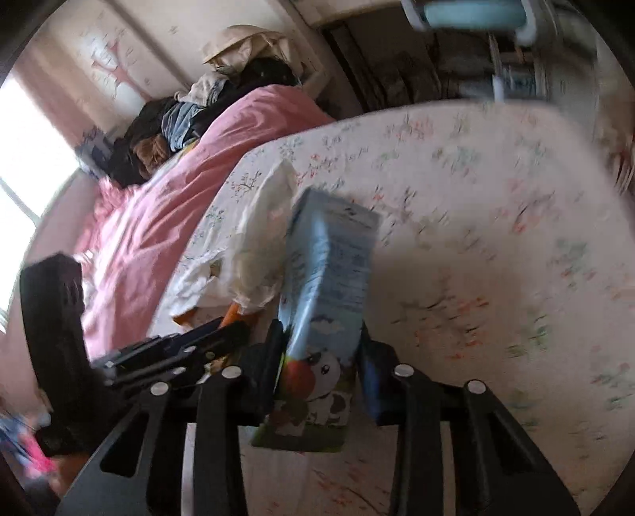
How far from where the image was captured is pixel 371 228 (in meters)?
0.120

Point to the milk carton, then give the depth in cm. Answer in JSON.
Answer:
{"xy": [329, 286], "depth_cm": 10.3}

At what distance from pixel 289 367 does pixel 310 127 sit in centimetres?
51.8

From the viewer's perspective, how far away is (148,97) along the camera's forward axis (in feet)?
2.864

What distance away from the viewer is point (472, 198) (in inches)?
6.03

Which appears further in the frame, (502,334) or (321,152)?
(321,152)

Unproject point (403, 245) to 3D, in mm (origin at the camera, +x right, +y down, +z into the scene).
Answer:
(61, -16, 165)

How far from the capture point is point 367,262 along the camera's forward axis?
0.112 m

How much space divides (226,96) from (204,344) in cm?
74.1

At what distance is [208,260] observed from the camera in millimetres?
233

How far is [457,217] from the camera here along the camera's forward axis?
0.154m

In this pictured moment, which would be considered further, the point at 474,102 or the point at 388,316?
the point at 474,102

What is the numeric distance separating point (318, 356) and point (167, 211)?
395mm

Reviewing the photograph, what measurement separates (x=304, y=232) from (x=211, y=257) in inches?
5.98

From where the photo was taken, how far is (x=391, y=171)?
0.678 feet

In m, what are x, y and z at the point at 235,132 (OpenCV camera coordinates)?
(-0.165, -0.274, 0.422)

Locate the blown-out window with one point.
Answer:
(24,174)

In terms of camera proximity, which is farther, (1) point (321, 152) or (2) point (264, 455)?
(1) point (321, 152)

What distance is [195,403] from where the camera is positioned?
0.213 feet
